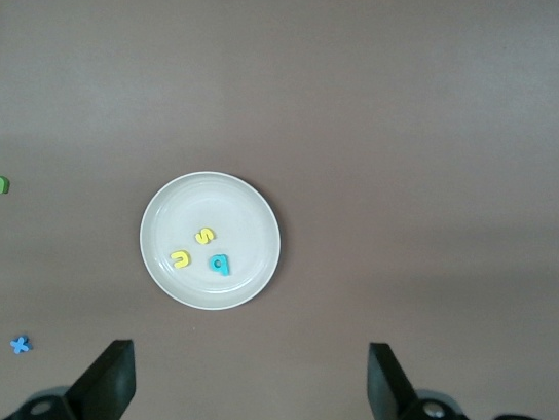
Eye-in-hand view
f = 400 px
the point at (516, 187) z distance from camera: 54.1 cm
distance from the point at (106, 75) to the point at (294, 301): 41.8 cm
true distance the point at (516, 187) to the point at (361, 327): 29.3 cm
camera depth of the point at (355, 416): 60.9 cm
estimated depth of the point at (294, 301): 58.6 cm
